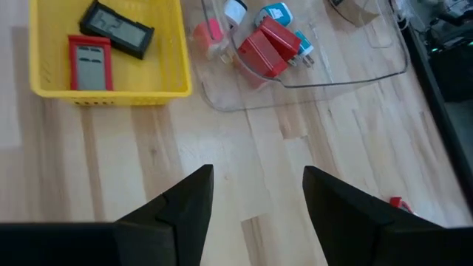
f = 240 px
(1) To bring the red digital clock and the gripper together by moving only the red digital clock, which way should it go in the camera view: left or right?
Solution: right
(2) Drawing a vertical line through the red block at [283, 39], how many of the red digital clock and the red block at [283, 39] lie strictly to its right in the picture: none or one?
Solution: none
